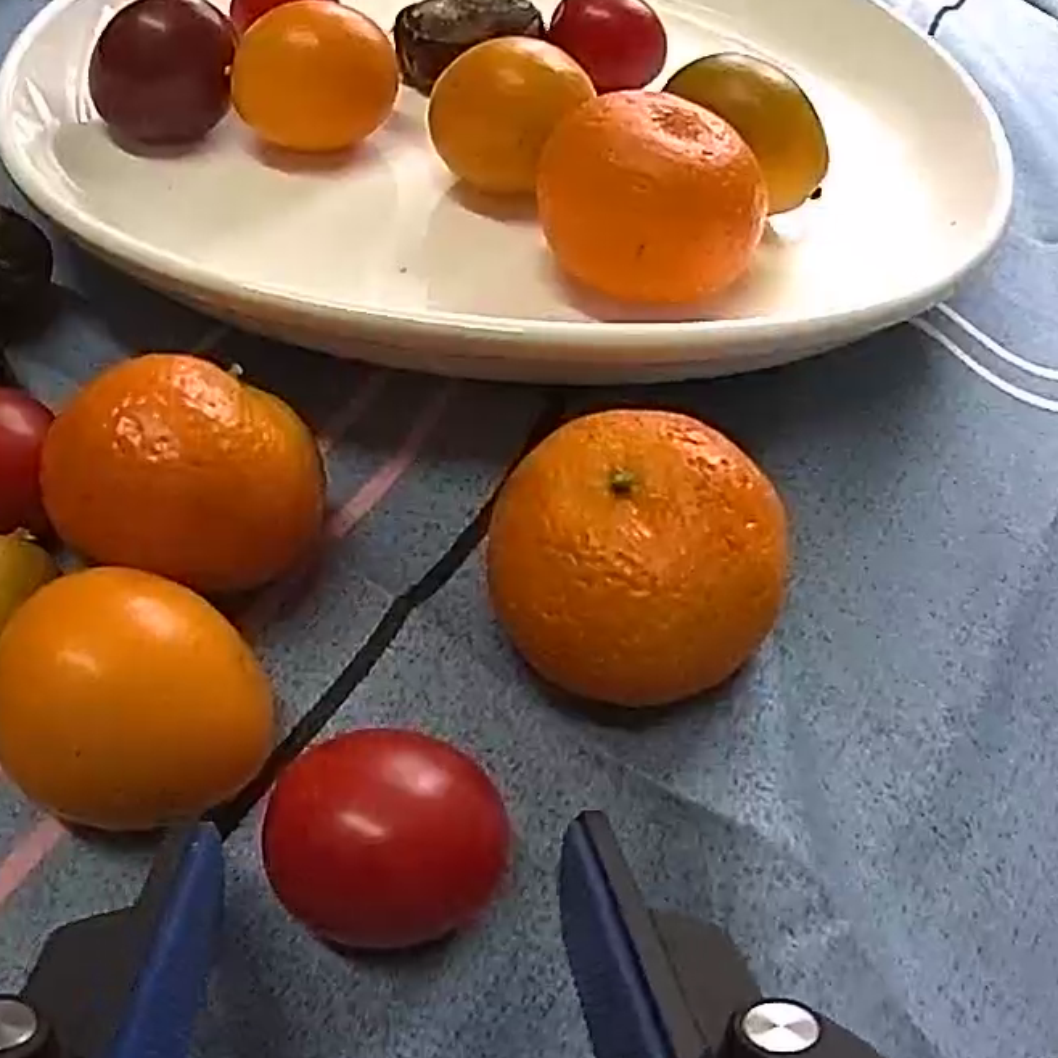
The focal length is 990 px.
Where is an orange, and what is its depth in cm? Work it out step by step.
Location: (632, 542)
Opposite edges: (486, 558), (787, 558)
Size in the image = 787 - 486 = 301 px
Physical size: about 4.2 cm
Distance from the camera = focal length * physical size / size in the image = 990 * 4.2 / 301 = 13.8 cm
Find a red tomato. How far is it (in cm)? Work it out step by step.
Location: (383, 832)
Opposite edges: (261, 839), (510, 839)
Size in the image = 510 - 261 = 249 px
Physical size: about 3.0 cm
Distance from the camera = focal length * physical size / size in the image = 990 * 3.0 / 249 = 11.9 cm
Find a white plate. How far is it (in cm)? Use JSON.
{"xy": [365, 259], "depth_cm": 20.0}
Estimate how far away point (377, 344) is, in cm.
15.8
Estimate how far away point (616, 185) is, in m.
0.166
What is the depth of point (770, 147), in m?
0.187
